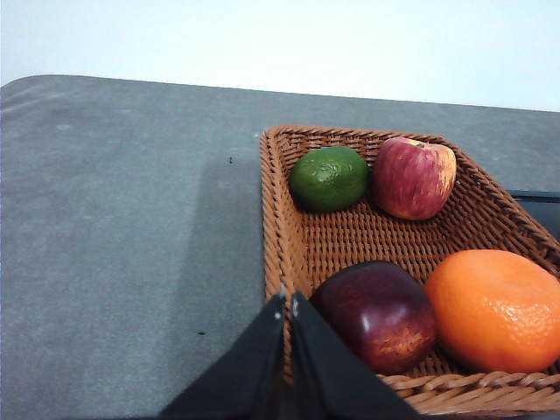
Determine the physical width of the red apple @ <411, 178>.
I'd estimate 6.9 centimeters.
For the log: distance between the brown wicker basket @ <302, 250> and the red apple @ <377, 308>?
11.8 centimeters or so.
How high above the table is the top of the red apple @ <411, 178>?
It reaches 8.2 centimeters.
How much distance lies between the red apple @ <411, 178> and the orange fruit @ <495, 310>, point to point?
It's about 14.8 centimeters.
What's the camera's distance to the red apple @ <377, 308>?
Maybe 19.7 centimeters.
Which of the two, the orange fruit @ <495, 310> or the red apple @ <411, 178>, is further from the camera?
The red apple is the farther one.
